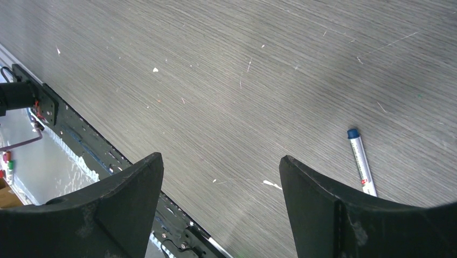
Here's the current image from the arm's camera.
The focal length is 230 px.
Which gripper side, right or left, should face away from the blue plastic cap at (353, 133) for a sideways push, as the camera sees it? left
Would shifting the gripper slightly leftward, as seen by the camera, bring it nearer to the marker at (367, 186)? no
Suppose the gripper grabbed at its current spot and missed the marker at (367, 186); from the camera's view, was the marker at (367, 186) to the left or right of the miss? right
